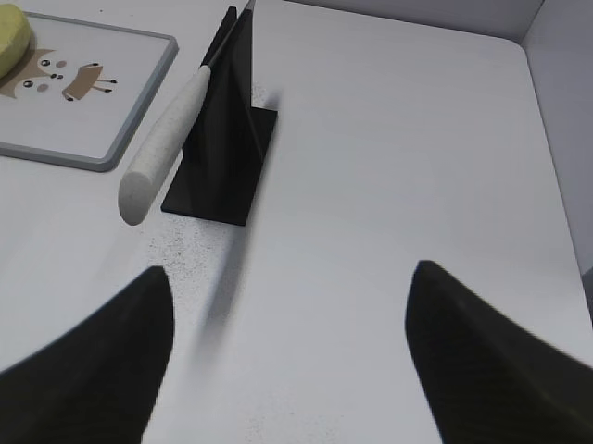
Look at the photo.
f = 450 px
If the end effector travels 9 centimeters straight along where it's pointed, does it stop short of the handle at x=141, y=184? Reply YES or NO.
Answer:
YES
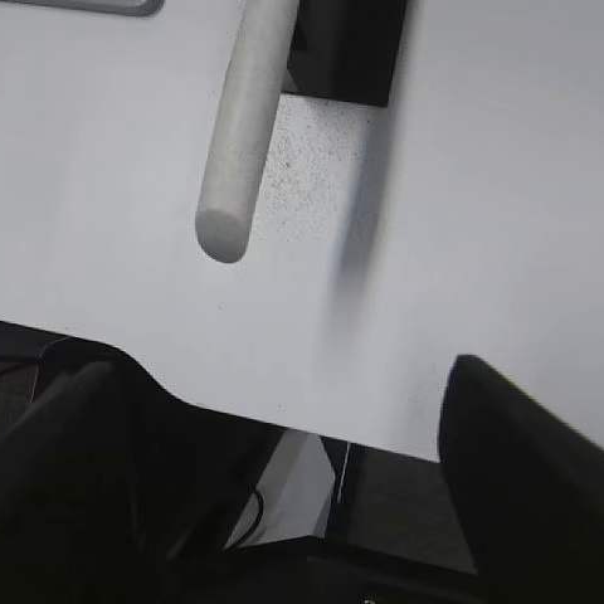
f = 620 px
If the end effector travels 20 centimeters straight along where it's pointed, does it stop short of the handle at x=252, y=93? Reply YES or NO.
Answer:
NO
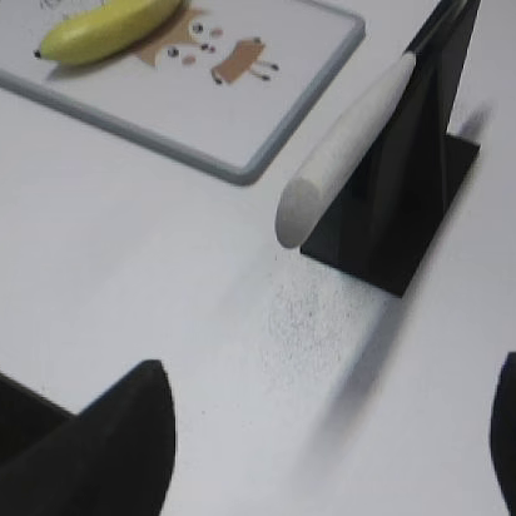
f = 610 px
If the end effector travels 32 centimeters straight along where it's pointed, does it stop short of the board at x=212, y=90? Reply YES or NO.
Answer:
YES
